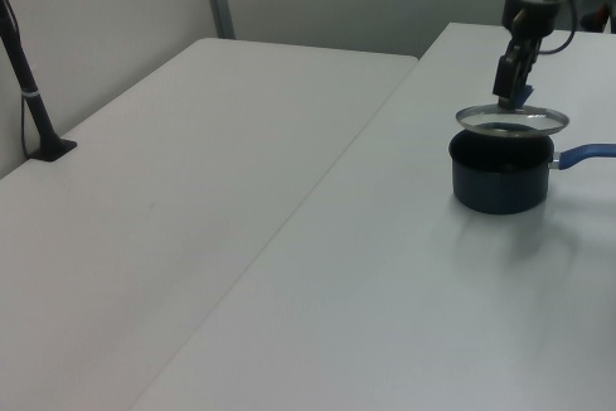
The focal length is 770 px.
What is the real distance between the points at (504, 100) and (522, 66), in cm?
5.7
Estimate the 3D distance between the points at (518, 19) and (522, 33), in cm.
2.0
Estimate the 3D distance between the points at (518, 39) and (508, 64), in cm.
3.9
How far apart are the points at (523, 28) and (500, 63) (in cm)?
5.6
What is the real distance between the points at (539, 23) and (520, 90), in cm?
15.5
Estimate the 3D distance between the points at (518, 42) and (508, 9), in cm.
4.6
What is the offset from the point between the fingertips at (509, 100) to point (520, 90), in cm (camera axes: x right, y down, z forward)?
1.9, -1.8, 1.2
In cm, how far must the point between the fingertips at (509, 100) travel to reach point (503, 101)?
4.5
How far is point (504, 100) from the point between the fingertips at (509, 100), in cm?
4.6
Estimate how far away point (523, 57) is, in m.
1.09
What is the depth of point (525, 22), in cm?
104.4
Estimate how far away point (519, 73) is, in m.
1.10
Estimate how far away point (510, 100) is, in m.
1.13
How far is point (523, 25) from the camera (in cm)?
104.8
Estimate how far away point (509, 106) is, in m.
1.14
